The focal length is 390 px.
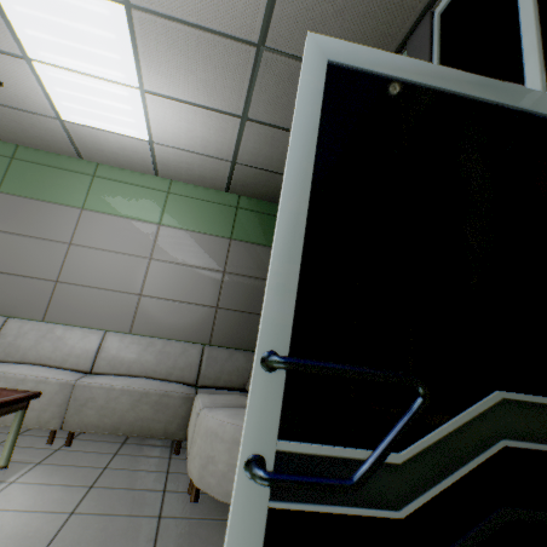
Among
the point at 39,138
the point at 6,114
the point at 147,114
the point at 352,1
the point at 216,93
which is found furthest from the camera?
the point at 39,138

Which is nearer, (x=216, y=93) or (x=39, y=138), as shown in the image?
(x=216, y=93)

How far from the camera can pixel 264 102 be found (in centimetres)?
354

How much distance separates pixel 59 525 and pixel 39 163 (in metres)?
4.55

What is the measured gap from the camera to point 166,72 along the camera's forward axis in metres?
3.37

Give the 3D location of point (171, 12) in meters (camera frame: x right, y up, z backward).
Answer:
(-0.75, 1.93, -2.72)

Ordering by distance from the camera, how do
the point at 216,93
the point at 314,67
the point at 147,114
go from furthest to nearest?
the point at 147,114, the point at 216,93, the point at 314,67

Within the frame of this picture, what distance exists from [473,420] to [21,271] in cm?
545

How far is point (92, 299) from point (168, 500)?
117 inches

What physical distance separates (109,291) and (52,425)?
167cm

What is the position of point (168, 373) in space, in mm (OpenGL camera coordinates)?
(-1225, -1152, -4918)

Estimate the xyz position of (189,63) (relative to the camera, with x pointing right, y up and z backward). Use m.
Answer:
(-0.72, 1.81, -3.21)

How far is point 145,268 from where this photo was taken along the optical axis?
17.6ft

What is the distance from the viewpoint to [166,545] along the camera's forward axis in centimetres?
229

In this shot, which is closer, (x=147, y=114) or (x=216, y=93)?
(x=216, y=93)

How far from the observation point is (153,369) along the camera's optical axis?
489 centimetres

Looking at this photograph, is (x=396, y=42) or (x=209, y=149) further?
(x=209, y=149)

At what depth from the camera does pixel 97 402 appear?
416 cm

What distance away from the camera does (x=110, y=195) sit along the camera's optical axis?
5440 mm

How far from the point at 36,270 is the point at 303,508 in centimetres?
518

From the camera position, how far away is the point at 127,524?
8.20 feet

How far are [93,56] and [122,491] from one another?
348 centimetres

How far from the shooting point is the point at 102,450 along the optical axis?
13.4 ft
